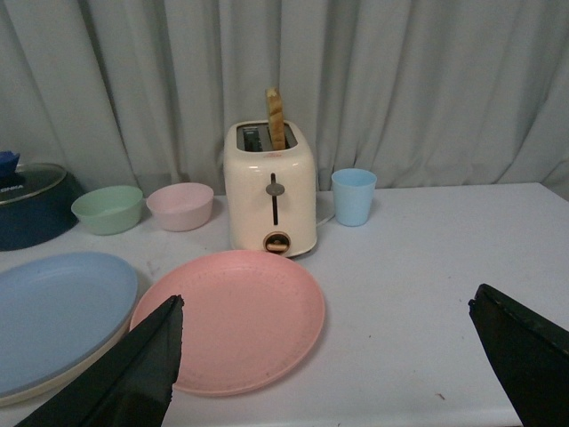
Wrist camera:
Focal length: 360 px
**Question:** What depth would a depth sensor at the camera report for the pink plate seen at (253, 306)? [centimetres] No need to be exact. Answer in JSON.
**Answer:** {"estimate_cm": 46}

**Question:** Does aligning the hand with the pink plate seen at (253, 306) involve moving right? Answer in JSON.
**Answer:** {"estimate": false}

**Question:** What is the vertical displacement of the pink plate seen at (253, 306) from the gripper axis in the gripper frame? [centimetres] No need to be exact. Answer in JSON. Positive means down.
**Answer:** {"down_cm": 26}

